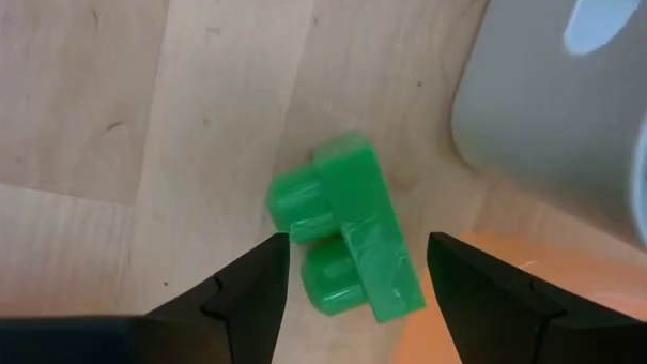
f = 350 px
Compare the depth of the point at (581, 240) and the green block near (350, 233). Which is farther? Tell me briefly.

Probably the point at (581, 240).

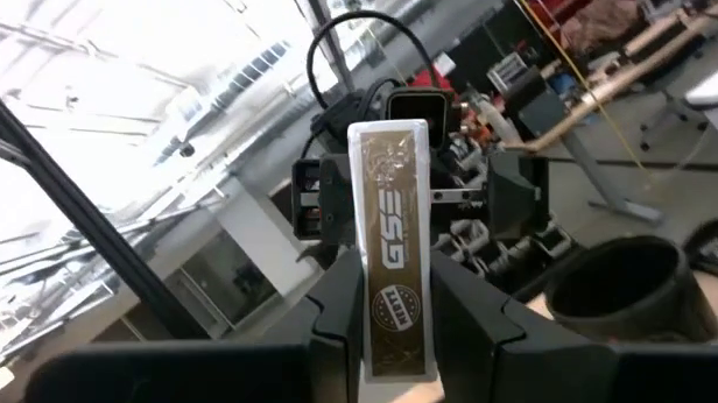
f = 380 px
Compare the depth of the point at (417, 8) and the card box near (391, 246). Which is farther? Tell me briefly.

Probably the point at (417, 8).

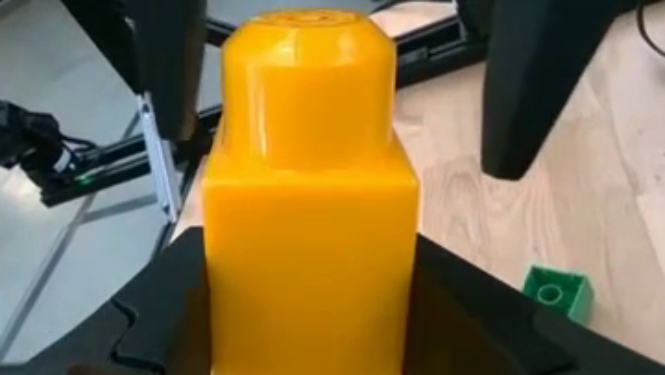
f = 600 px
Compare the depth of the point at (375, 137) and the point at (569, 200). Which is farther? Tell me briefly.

Probably the point at (569, 200).

